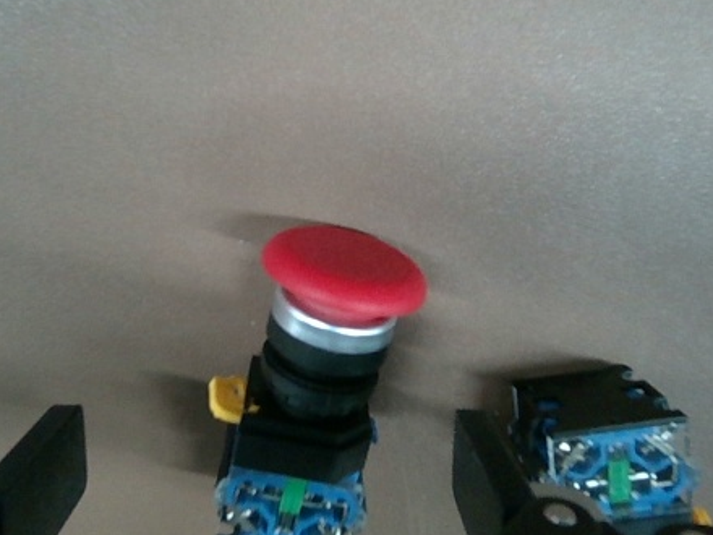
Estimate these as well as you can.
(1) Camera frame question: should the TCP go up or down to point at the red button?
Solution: up
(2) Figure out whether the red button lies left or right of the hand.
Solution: right
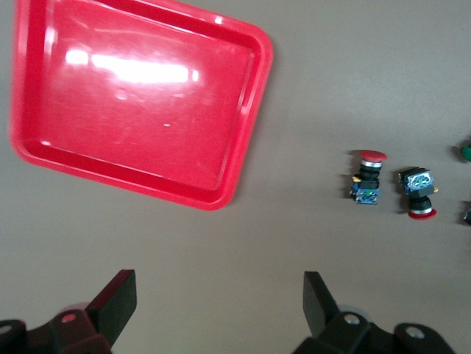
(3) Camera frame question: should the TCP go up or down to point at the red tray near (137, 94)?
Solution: up
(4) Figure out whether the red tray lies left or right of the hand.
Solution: left
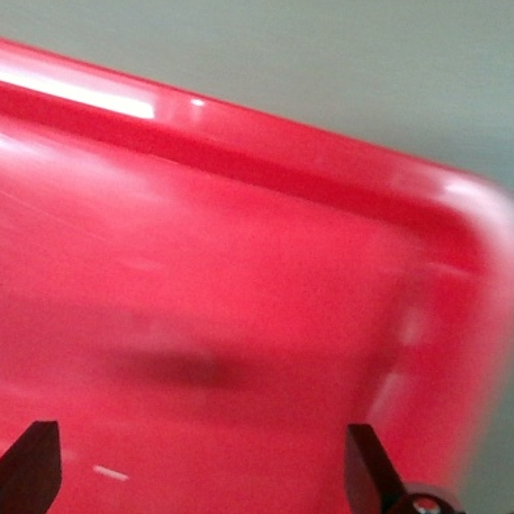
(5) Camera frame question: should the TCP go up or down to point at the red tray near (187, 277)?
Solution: up
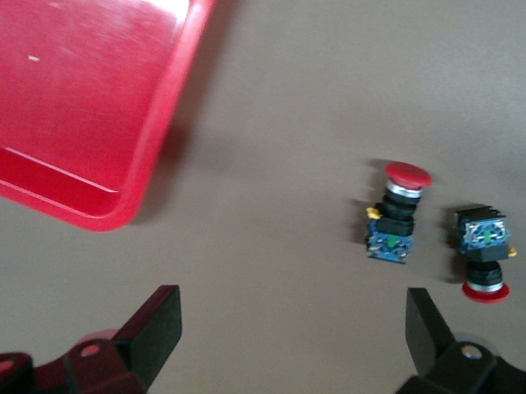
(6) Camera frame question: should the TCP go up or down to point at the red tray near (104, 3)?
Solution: up
